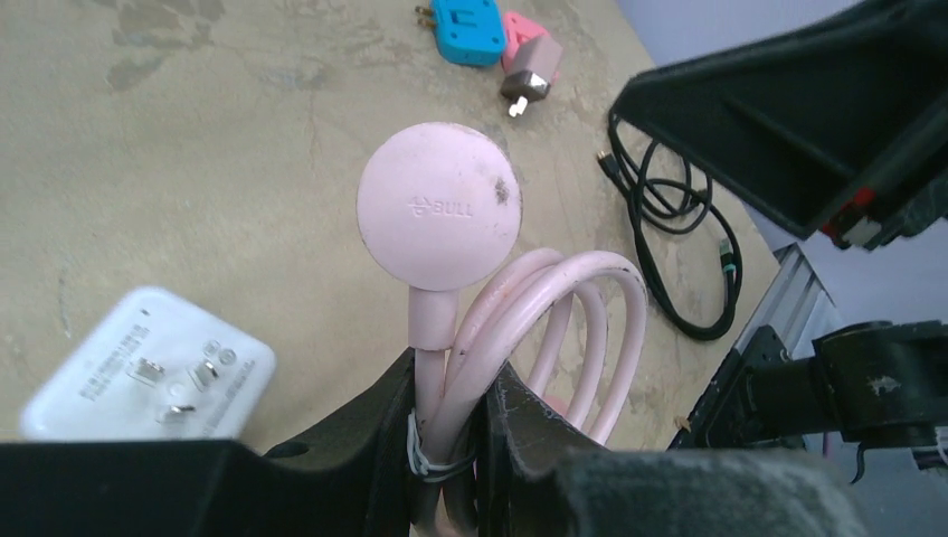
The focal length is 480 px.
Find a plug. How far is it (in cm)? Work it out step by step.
Pixel: (528, 83)
Opposite edges: (511, 67), (551, 85)
Size in the image = √((551 - 511)² + (85 - 67)²) = 44 px
True size ≈ 3.7 cm
Depth = focal length · true size / size in the image = 480 · 3.7 / 44 = 40.4 cm
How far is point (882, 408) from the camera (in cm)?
33.2
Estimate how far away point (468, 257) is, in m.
0.105
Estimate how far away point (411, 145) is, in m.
0.101
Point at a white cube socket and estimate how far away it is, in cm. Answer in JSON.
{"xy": [162, 379], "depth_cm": 15.5}
